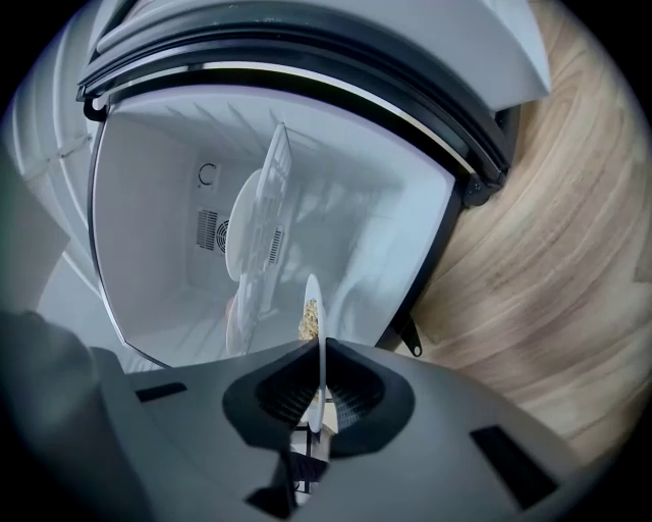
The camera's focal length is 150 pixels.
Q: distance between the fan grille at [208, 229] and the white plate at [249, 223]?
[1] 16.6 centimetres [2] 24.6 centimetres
[2]
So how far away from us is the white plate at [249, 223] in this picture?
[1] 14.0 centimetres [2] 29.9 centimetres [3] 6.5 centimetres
[1]
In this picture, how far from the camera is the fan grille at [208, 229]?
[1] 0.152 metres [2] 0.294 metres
[2]
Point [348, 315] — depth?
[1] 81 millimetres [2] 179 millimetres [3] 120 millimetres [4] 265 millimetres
[4]
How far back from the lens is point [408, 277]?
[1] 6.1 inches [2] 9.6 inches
[1]
